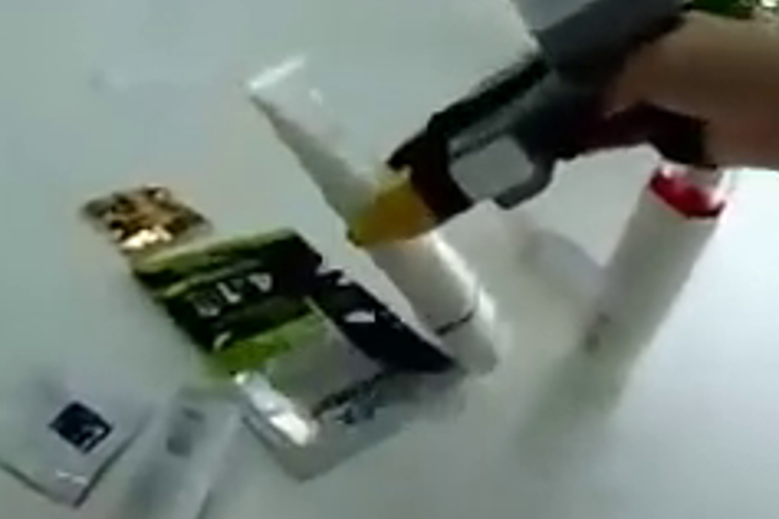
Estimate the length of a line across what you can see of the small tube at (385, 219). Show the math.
Real span ≈ 18.7 cm
Endpoints: (270, 69), (497, 363)
Span in the image = sqrt((497 - 270)^2 + (363 - 69)^2) = 371 px
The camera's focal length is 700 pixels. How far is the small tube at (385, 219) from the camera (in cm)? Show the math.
Distance from the camera = focal length * real span / span in the image = 700 * 18.7 / 371 = 35.3 cm
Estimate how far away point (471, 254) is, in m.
0.49
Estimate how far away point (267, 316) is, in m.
0.35
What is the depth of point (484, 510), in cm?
30.2
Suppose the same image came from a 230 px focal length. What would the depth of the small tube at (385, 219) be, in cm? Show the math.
Distance from the camera = focal length * real span / span in the image = 230 * 18.7 / 371 = 11.6 cm
